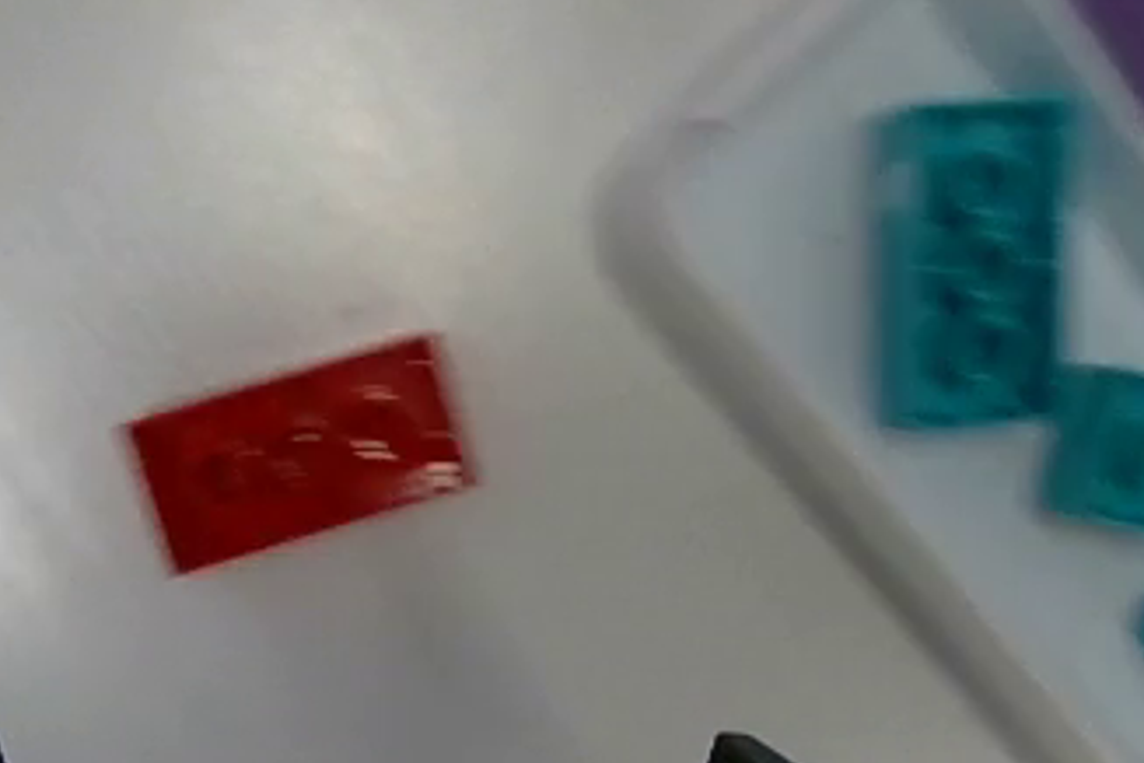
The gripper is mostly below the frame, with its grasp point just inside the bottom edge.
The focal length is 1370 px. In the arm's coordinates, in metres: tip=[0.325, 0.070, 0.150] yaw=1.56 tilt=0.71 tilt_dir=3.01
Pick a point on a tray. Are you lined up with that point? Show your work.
Tray: at (743, 250)
Where the gripper would land, going straight down: (308, 555)
Error right in the image ≈ 0.088 m
Error up in the image ≈ 0.064 m
Image right, in the arm's axes = (cos(yaw), sin(yaw)) = (cos(1.56), sin(1.56)) = (0.011, 1.000)
Image up, in the arm's axes = (-sin(yaw), cos(yaw)) = (-1.000, 0.011)
Move = error right × image right + error up × image up = 0.088 × (0.011, 1.000) + 0.064 × (-1.000, 0.011) = (-0.063, 0.089) m
New position = tip + move = (0.325, 0.070) + (-0.063, 0.089) = (0.262, 0.159) m
Distance to move = √((-0.063)² + 0.089²) = 0.109 m
Lined up (within 0.02 m)? 0.109 ≥ 0.02, so no
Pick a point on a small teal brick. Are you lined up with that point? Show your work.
Small teal brick: at (970, 194)
Where the gripper would land, going straight down: (308, 555)
Error right in the image ≈ 0.128 m
Error up in the image ≈ 0.074 m
Image right, in the arm's axes = (cos(yaw), sin(yaw)) = (cos(1.56), sin(1.56)) = (0.011, 1.000)
Image up, in the arm's axes = (-sin(yaw), cos(yaw)) = (-1.000, 0.011)
Move = error right × image right + error up × image up = 0.128 × (0.011, 1.000) + 0.074 × (-1.000, 0.011) = (-0.073, 0.129) m
New position = tip + move = (0.325, 0.070) + (-0.073, 0.129) = (0.252, 0.199) m
Distance to move = √((-0.073)² + 0.129²) = 0.148 m
Lined up (within 0.02 m)? 0.148 ≥ 0.02, so no
